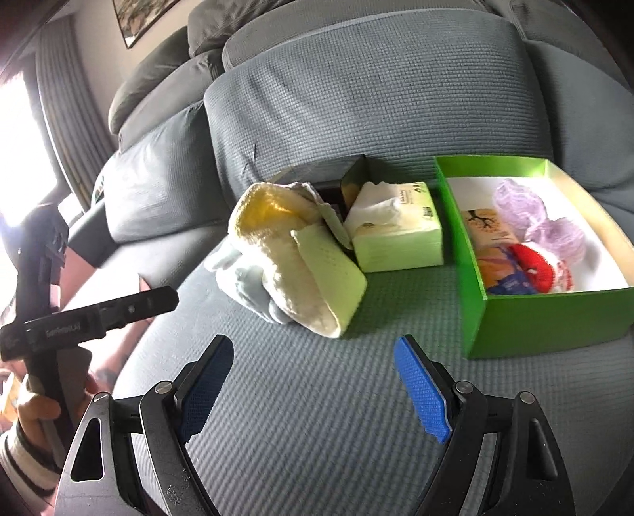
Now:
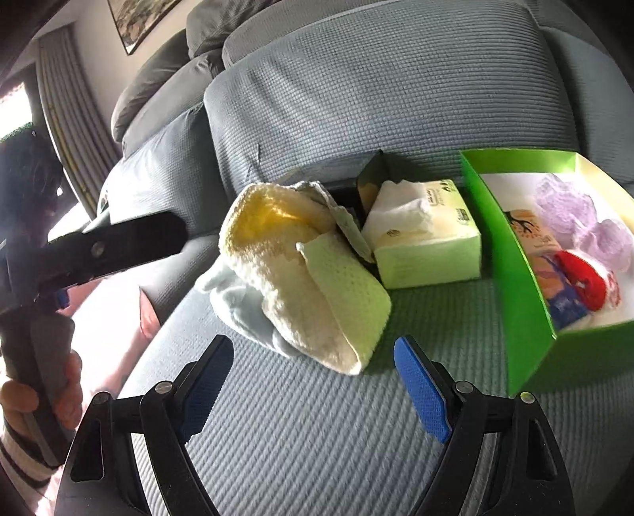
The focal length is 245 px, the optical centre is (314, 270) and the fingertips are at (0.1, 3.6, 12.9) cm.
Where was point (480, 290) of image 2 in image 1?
[442, 274]
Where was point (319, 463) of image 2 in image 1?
[308, 412]
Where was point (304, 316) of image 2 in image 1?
[295, 288]
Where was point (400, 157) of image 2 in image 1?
[380, 161]
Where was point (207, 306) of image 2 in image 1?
[206, 288]
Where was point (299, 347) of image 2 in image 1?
[291, 314]
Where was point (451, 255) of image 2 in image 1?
[416, 244]
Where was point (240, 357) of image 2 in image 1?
[239, 328]
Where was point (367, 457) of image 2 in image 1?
[346, 404]
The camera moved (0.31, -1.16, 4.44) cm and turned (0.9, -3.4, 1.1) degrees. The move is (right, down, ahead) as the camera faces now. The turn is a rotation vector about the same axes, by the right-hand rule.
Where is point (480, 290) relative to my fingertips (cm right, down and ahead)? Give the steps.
In image 1: (442, 274)
Lens distortion: too large to triangulate
Depth ≈ 17.2 cm
Right of the camera ≈ 14.0 cm
Down from the camera ≈ 1.7 cm
From the fingertips = (right, down, depth) - fingertips = (14.0, 1.7, 17.2) - (0.1, 3.6, 12.9) = (13.9, -1.9, 4.3) cm
Between the fingers? no
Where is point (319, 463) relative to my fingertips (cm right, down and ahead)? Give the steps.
In image 1: (308, 412)
Lens distortion: too large to triangulate
Depth ≈ 12.0 cm
Right of the camera ≈ 0.3 cm
Down from the camera ≈ 12.2 cm
From the fingertips = (right, down, depth) - fingertips = (0.3, 12.2, 12.0) - (0.1, 3.6, 12.9) = (0.2, 8.6, -0.9) cm
Between the fingers? no
